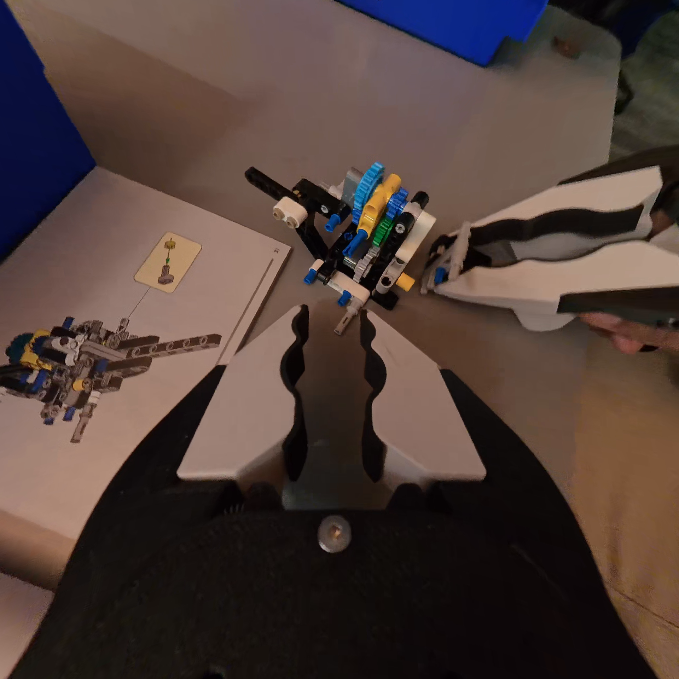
Estimate the camera's range to the surface at <559, 81>. Report lengths in inches. 11.3 inches
Please report how much more distance separates the camera from the surface at <454, 198> than from the surface at <117, 447>. Report lengths in inches. 3.4 inches
Depth to the surface at <518, 272>, please. Report lengths in inches. 5.7 inches
How distant is the surface at <559, 81> from the surface at <116, 413>? Report lengths in inches. 18.4 inches
How far is the surface at <499, 470> from me, looking through this camera? Report lengths in inches. 2.6 inches
Give the depth of the surface at <116, 413> relative to the camera. Report lengths in inches. 5.3 inches
what is distance of the surface at <620, 22> to the camera
Report lengths in inches. 58.5 inches
